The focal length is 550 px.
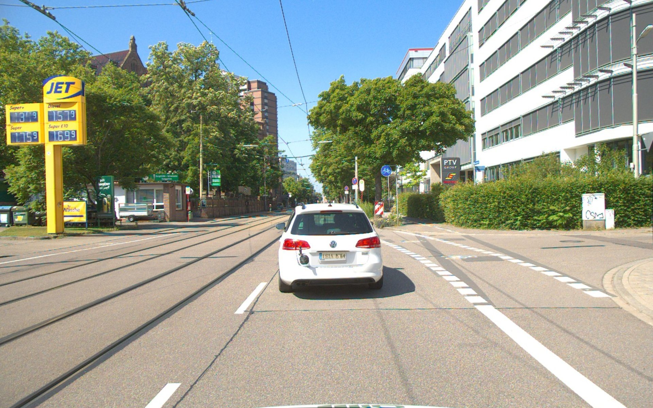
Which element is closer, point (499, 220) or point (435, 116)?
point (499, 220)

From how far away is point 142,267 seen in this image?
45.9ft

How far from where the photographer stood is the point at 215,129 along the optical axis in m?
69.9

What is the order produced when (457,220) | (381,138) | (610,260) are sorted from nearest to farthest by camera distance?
(610,260), (457,220), (381,138)

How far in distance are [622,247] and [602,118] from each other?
17.2 m

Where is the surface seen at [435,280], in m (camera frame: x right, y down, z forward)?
(1.95, 1.42, 10.32)

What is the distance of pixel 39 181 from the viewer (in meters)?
33.2

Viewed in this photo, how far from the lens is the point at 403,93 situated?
3242 centimetres

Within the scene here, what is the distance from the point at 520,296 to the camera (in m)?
8.58

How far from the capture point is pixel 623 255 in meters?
13.1

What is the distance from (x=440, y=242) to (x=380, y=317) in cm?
1185

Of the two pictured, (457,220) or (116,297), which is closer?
(116,297)

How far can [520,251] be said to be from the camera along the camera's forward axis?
14.7m

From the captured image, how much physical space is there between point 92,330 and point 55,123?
25.4 m

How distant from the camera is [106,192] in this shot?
35527 millimetres

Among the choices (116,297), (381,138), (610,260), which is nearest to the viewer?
(116,297)

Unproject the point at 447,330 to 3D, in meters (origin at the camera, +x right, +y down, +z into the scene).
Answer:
(1.38, 1.48, 6.58)

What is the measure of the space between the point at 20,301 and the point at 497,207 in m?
18.9

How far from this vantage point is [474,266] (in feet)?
39.3

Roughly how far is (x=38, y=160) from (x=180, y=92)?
3811cm

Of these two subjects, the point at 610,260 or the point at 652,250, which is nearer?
the point at 610,260

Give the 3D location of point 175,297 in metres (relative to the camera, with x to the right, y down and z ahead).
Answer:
(-2.59, 1.53, 9.12)

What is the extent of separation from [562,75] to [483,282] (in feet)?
92.8
